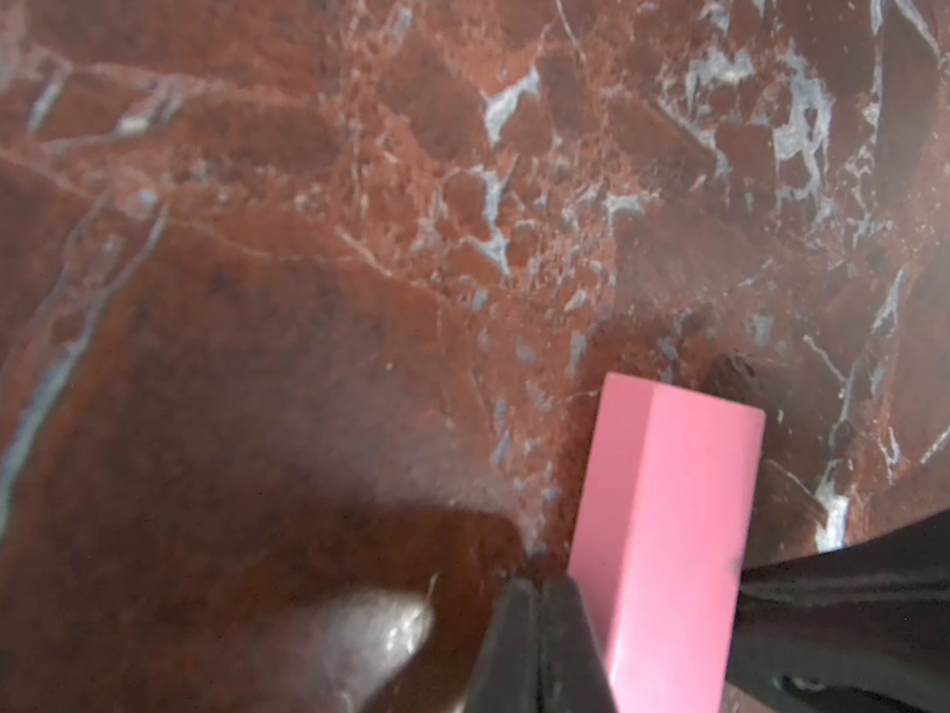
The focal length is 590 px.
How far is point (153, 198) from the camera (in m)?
0.073
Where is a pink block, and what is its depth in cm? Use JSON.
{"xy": [676, 444], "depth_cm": 9.9}
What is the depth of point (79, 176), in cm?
7.0
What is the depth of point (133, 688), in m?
0.072
